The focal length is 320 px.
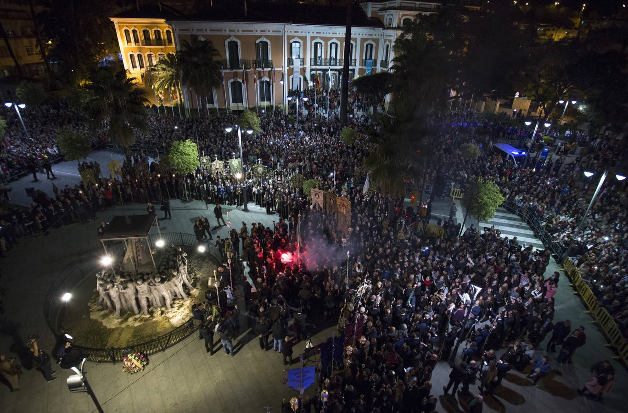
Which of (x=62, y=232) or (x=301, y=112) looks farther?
(x=301, y=112)

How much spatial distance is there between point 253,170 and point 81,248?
10074mm

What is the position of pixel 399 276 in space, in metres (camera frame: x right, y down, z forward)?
(3.06, 2.53, 11.56)

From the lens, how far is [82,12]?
43.4 metres

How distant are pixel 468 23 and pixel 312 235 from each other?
24570mm

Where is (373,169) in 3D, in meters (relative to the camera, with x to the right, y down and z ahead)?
(2.87, -1.78, 15.55)

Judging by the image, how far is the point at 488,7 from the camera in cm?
2847

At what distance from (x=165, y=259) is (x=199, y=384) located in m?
4.96

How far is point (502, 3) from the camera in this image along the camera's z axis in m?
27.9

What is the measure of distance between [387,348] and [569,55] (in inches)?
1287

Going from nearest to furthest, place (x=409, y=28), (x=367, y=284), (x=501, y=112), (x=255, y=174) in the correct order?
(x=367, y=284), (x=255, y=174), (x=409, y=28), (x=501, y=112)

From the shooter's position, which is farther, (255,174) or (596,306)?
(255,174)

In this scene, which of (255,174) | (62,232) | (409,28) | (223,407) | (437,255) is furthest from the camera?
(409,28)

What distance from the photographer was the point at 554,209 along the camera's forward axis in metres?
17.7

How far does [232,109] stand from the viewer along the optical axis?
1544 inches

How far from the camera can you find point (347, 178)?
21.5 metres

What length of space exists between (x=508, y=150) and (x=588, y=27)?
120 ft

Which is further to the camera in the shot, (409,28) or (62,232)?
(409,28)

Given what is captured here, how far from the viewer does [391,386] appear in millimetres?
8422

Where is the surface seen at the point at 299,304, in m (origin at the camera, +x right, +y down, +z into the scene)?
(-0.53, 3.47, 11.37)

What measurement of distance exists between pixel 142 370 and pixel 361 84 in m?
33.8

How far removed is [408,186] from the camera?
20359mm

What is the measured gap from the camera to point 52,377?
30.8ft
